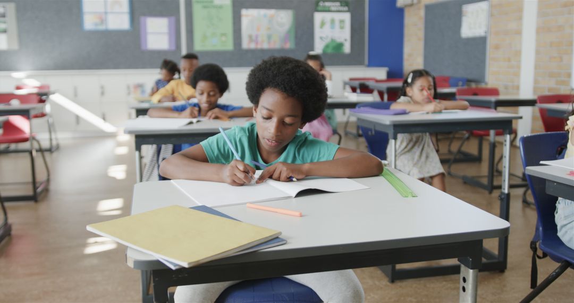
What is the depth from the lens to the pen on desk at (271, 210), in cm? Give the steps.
Edge pixels: (246, 205), (302, 215)
Actual span across the line of sight ≈ 11.6 cm
Span in the image = sqrt((302 - 246)^2 + (215 - 205)^2) = 57 px
Focal length ≈ 520 px
Depth = focal length * actual span / span in the image = 520 * 11.6 / 57 = 105.8 cm
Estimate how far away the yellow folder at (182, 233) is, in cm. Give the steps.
Edge pixels: (86, 227), (280, 238)
Actual span across the line of sight ≈ 32.9 cm
Span in the image = sqrt((280 - 86)^2 + (238 - 227)^2) = 194 px
Depth = focal length * actual span / span in the image = 520 * 32.9 / 194 = 88.2 cm
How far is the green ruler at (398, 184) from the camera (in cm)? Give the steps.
Edge pixels: (384, 167), (413, 197)
Actual span across the line of sight ≈ 10.4 cm
Span in the image = sqrt((413 - 384)^2 + (197 - 167)^2) = 42 px
Depth = focal length * actual span / span in the image = 520 * 10.4 / 42 = 128.8 cm
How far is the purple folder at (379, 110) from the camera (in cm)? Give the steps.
Edge pixels: (350, 110), (407, 111)
Actual span across the line of sight ≈ 30.1 cm
Span in the image = sqrt((407 - 350)^2 + (111 - 110)^2) = 57 px
Depth = focal length * actual span / span in the image = 520 * 30.1 / 57 = 274.6 cm
